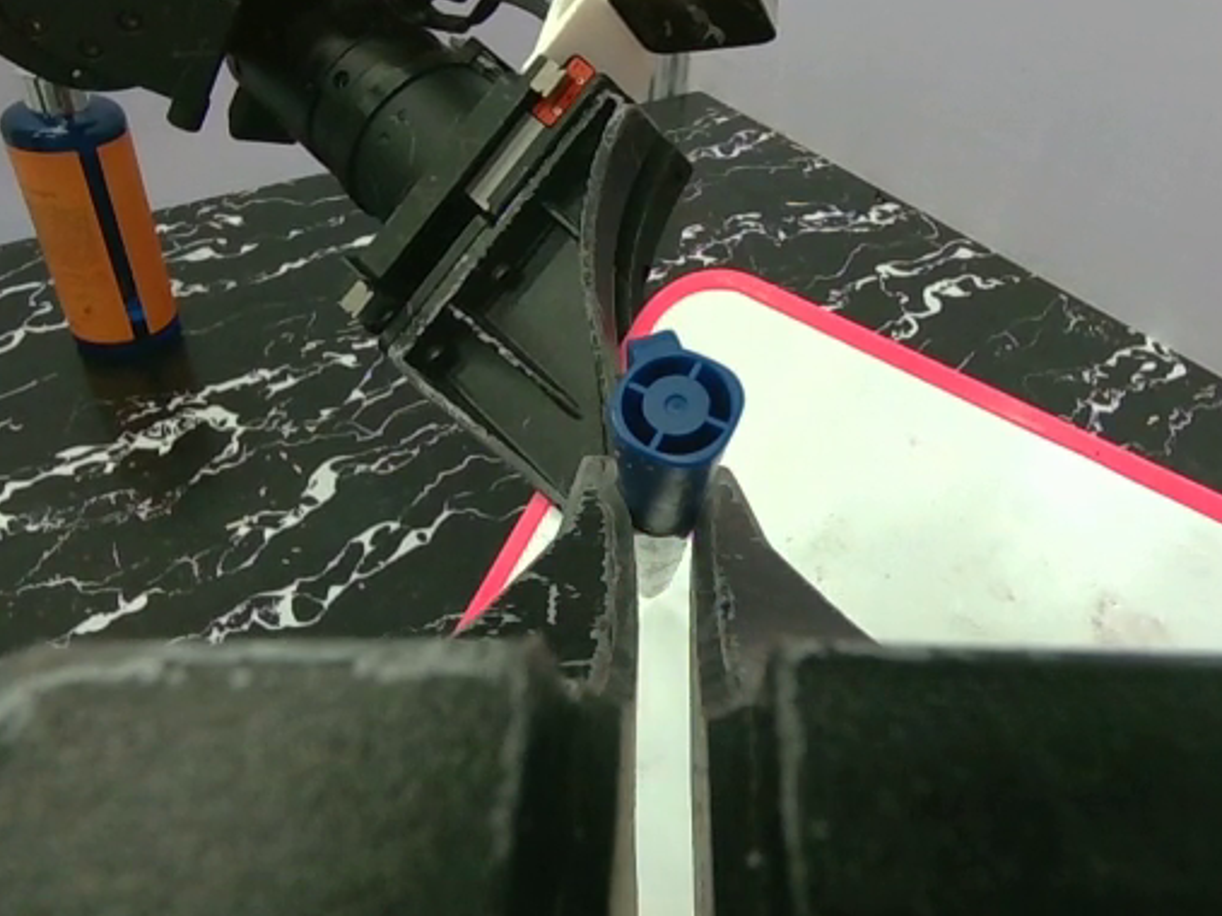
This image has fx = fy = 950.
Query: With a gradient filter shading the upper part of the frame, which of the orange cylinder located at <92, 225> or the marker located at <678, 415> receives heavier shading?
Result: the orange cylinder
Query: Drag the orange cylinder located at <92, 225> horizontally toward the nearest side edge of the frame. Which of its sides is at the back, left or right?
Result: right
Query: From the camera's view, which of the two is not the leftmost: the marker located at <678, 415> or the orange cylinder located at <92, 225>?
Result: the marker
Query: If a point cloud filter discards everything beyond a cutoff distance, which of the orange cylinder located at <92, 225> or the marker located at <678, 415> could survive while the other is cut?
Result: the marker
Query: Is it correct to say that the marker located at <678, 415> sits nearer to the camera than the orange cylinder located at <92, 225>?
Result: yes
